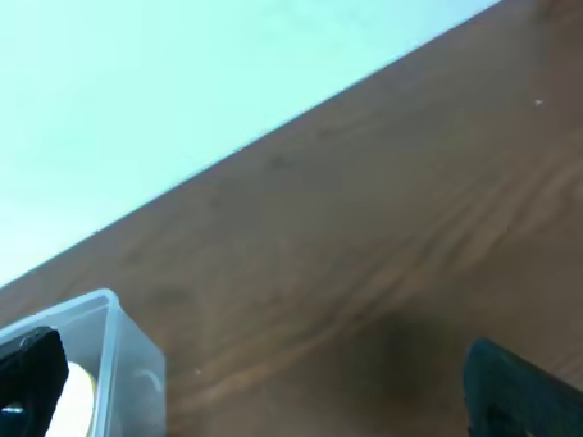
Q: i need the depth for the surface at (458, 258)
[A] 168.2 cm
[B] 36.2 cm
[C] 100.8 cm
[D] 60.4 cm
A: [B] 36.2 cm
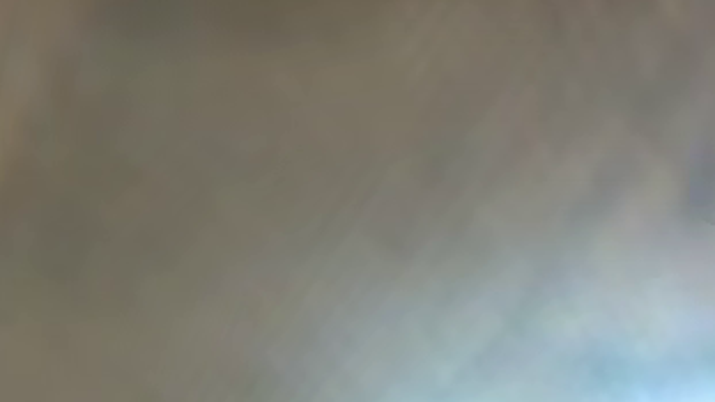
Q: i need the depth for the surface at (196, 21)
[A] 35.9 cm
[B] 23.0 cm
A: [B] 23.0 cm
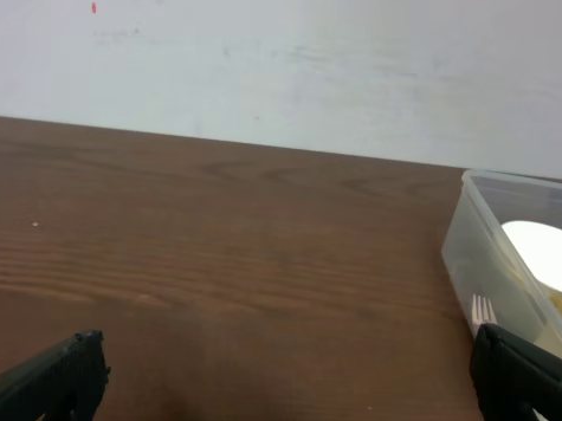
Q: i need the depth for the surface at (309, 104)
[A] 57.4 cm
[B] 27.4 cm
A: [A] 57.4 cm
